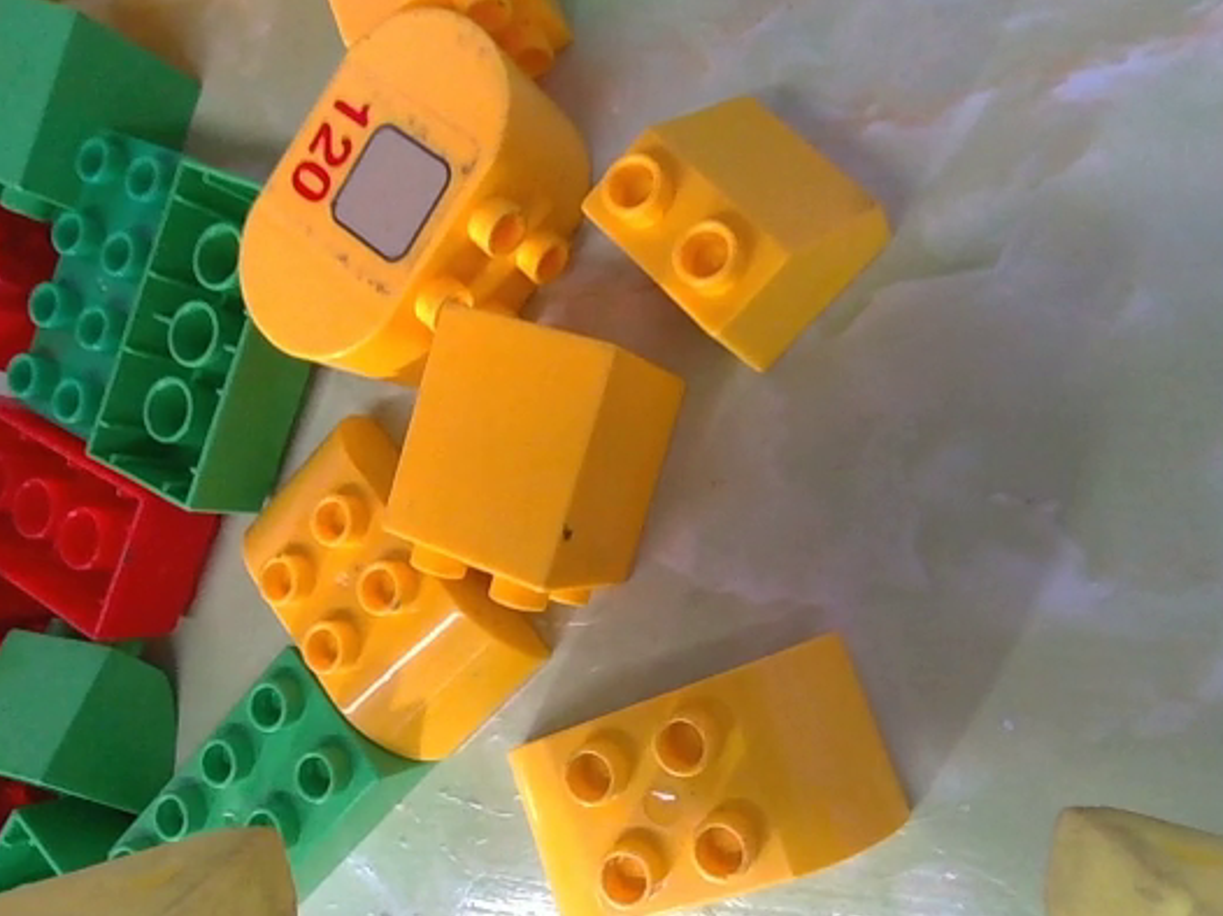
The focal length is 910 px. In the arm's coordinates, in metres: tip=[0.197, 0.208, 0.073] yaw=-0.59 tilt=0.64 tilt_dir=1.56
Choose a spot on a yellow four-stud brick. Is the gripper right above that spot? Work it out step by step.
Yellow four-stud brick: at (703, 779)
Spot straight below the gripper: (781, 776)
Gap right in the image ≈ -0.012 m
Gap up in the image ≈ -0.001 m
Image right, in the arm's axes = (cos(yaw), sin(yaw)) = (cos(-0.59), sin(-0.59)) = (0.831, -0.556)
Image up, in the arm's axes = (-sin(yaw), cos(yaw)) = (0.556, 0.831)
Move = gap right × image right + gap up × image up = -0.012 × (0.831, -0.556) + (-0.001) × (0.556, 0.831) = (-0.011, 0.006) m
Target = tip + move = (0.197, 0.208) + (-0.011, 0.006) = (0.186, 0.214) m
Distance to move = √((-0.011)² + 0.006²) = 0.013 m
Lined up (within 0.02 m)? 0.013 < 0.02, so yes
